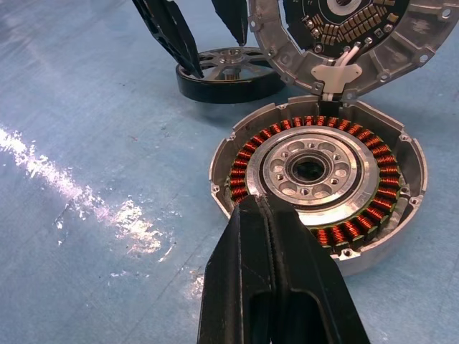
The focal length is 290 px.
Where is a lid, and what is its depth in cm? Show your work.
Location: (343, 48)
Endpoints: (263, 51), (435, 51)
Apparent span = 435 - 263 = 172 px
Actual span: about 7.9 cm
Distance = focal length * actual span / apparent span = 290 * 7.9 / 172 = 13.3 cm
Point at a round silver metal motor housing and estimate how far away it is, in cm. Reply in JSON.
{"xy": [330, 193], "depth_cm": 12.6}
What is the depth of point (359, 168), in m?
0.130
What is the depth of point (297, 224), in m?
0.077
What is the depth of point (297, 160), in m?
0.142
